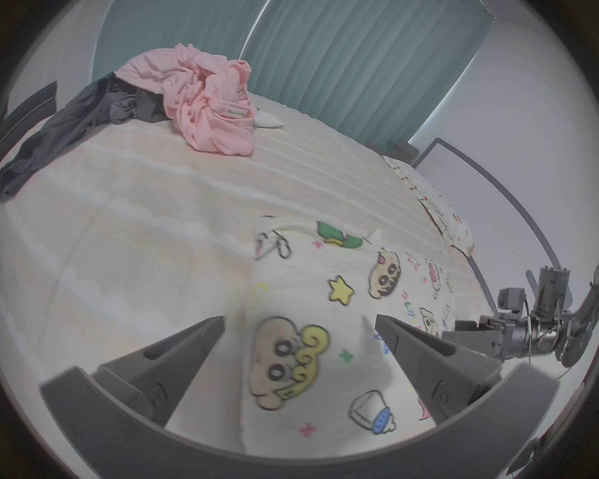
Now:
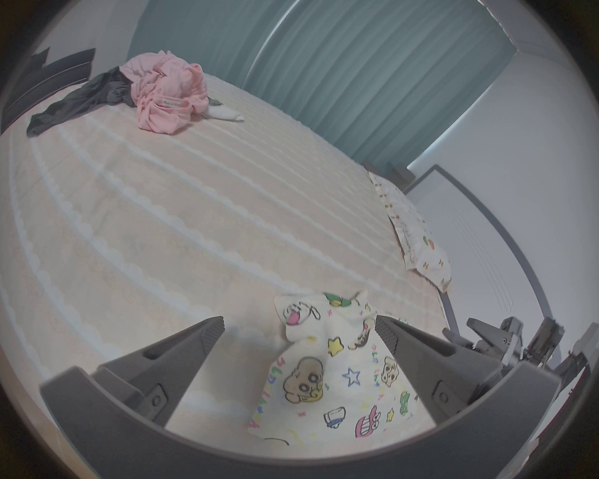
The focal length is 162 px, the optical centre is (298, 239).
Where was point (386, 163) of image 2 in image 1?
[387, 141]
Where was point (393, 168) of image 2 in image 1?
[394, 144]
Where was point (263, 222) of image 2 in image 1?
[390, 244]
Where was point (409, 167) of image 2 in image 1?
[410, 142]
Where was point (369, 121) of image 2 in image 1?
[368, 102]
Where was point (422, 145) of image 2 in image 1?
[419, 118]
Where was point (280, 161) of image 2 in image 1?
[346, 169]
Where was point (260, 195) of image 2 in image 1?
[370, 216]
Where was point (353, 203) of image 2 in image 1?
[399, 196]
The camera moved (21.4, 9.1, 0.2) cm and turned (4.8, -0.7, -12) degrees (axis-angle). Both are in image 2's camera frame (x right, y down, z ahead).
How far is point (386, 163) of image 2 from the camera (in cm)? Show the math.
In image 1: (387, 141)
Lens distortion: too large to triangulate
Depth ~ 141.8 cm
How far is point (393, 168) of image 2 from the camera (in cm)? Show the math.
In image 1: (394, 144)
Lens distortion: too large to triangulate
Depth ~ 136.6 cm
